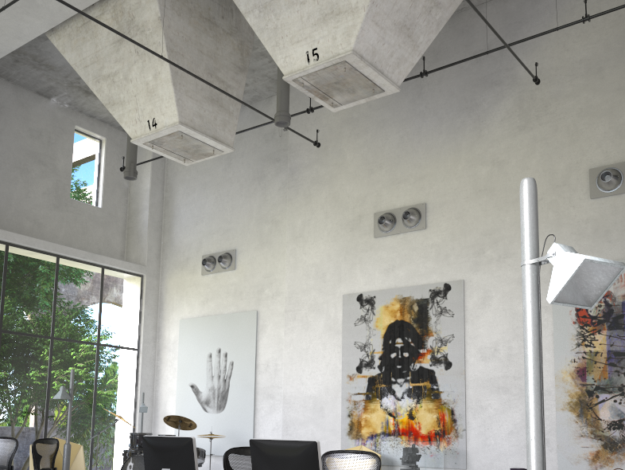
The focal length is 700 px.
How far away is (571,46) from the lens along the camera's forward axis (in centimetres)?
1135

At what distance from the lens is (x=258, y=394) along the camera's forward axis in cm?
1398

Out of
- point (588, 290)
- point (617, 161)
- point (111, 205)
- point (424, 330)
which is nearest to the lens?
point (617, 161)

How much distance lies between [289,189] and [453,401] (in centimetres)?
548

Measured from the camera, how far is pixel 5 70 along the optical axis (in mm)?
14756

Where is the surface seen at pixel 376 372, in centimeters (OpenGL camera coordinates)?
(111, -237, -1194)

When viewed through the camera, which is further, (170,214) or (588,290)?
(170,214)

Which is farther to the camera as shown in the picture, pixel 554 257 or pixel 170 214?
pixel 170 214

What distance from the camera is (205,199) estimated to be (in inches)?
640

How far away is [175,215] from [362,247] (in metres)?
5.81

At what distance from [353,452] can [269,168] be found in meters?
9.68

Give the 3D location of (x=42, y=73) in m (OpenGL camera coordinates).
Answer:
(-5.59, 3.30, -14.88)

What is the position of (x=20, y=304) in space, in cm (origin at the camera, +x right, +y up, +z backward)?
(-1409, -333, -3313)

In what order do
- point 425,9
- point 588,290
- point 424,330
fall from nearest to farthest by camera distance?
point 425,9 < point 424,330 < point 588,290

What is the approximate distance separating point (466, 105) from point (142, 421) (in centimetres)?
911

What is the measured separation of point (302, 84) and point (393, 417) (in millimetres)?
5593

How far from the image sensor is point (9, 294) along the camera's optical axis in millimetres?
32912

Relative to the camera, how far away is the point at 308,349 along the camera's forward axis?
1295cm

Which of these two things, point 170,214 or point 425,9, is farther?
point 170,214

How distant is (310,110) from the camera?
12.3 metres

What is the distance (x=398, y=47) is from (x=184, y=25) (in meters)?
3.50

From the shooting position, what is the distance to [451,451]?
1079 cm

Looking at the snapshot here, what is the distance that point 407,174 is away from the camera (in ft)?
41.3
